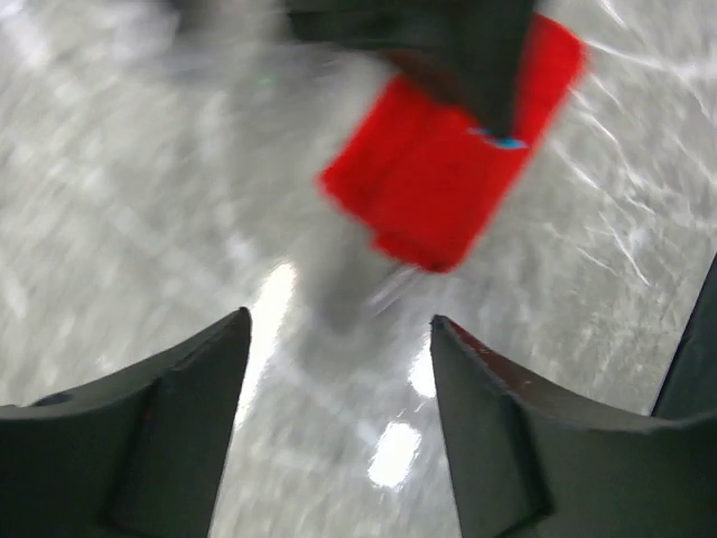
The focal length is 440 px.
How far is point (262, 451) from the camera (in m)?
0.256
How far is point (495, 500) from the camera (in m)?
0.081
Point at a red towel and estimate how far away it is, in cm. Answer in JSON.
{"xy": [424, 179], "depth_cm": 21.5}
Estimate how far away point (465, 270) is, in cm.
25.7
